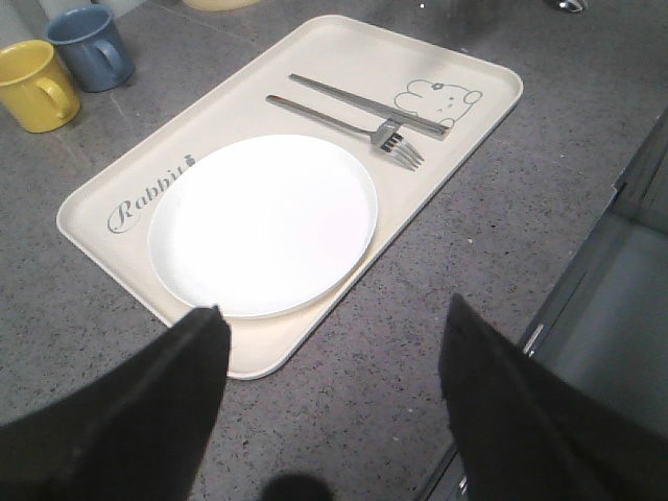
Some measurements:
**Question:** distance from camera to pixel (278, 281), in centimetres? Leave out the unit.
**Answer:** 38.2

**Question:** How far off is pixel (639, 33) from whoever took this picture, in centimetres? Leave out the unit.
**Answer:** 51.1

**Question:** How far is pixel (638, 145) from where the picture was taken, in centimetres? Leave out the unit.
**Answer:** 42.3

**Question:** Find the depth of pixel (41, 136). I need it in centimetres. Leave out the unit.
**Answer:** 54.7

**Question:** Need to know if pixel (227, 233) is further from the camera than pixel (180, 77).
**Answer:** no

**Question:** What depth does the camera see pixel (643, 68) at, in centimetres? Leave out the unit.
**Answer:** 48.0

